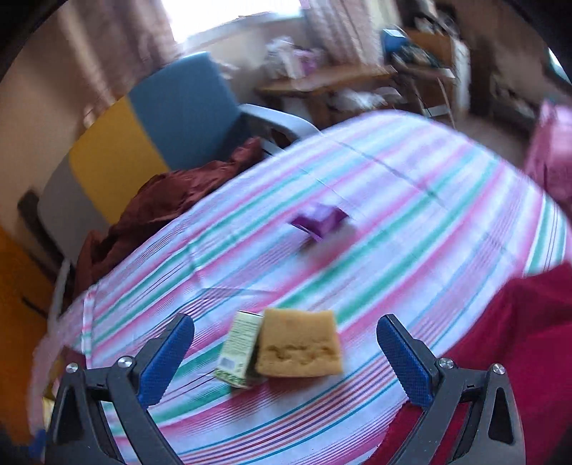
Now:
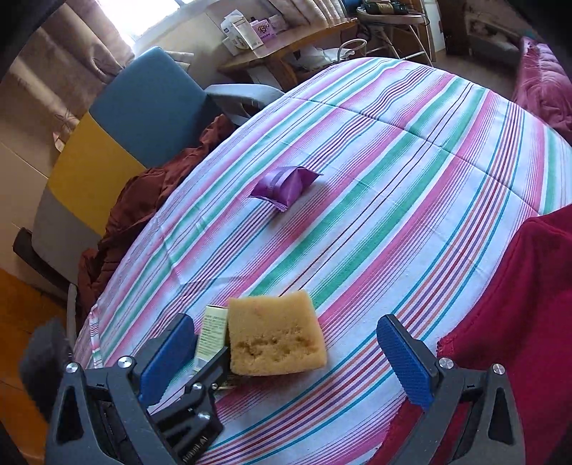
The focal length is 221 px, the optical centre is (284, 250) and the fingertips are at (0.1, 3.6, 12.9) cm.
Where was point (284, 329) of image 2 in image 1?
[312, 339]
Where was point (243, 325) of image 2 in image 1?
[275, 331]
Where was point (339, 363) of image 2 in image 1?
[350, 374]
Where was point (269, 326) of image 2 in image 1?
[299, 335]
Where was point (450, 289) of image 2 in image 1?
[444, 324]
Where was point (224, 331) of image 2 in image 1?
[255, 334]
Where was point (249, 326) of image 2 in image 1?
[280, 333]
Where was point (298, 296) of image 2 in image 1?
[327, 314]
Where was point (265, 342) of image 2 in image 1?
[294, 347]
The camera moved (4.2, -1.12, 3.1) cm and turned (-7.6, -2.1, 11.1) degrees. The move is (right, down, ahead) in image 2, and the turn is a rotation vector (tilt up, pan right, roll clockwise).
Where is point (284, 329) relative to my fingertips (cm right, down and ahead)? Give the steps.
Match in image 1: (312, 339)
Lens distortion: too large to triangulate
Depth ≈ 14.6 cm
Right of the camera ≈ 0.0 cm
Down from the camera ≈ 5.5 cm
Offset = (right, down, depth) − fingertips = (0.0, 5.5, 14.6) − (0.1, 3.6, 12.9) = (-0.1, 1.9, 1.7) cm
Between the fingers? no
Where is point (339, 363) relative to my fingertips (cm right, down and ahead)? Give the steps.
Match in image 1: (350, 374)
Lens distortion: too large to triangulate
Depth ≈ 14.6 cm
Right of the camera ≈ 4.1 cm
Down from the camera ≈ 8.5 cm
Offset = (right, down, depth) − fingertips = (4.1, 8.5, 14.6) − (0.1, 3.6, 12.9) = (4.0, 4.9, 1.7) cm
Between the fingers? no
